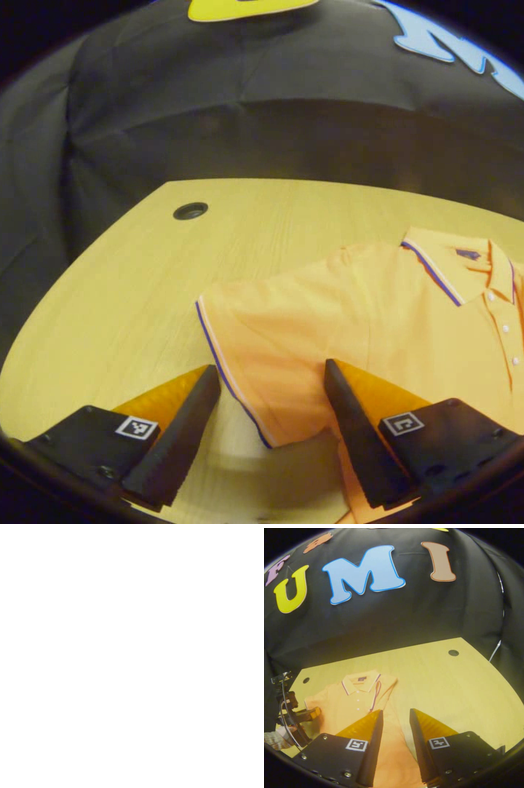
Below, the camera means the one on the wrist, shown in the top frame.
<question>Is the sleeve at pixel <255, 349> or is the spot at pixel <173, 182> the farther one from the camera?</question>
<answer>spot at pixel <173, 182></answer>
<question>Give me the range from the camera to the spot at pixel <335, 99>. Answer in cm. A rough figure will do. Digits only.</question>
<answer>29</answer>
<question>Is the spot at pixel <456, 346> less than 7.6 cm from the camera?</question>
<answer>Nope</answer>
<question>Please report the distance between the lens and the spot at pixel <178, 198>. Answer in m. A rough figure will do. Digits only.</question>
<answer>0.40</answer>
